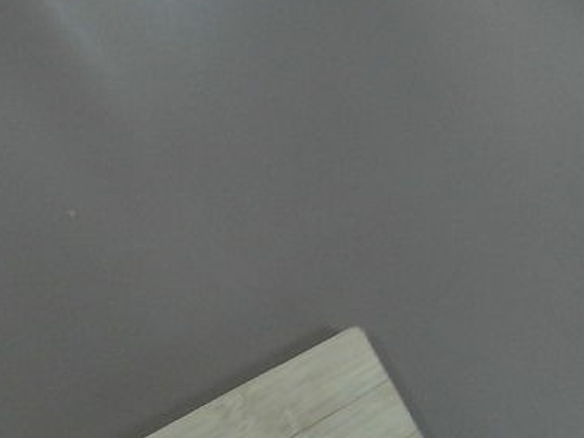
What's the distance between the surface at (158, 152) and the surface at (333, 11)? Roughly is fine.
16 cm
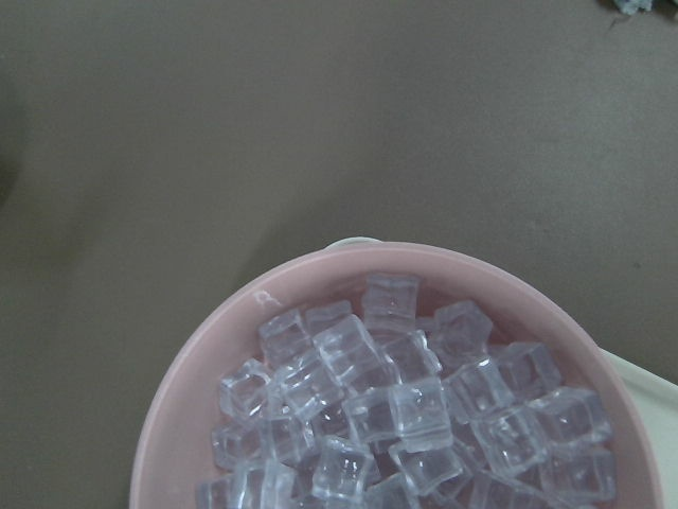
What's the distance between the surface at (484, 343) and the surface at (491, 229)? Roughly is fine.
9 cm
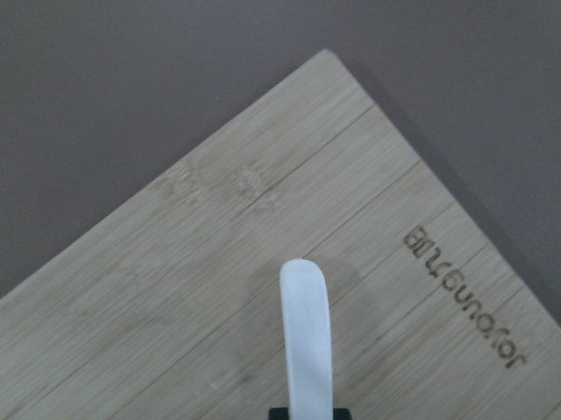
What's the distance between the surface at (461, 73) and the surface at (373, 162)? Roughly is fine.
6 cm
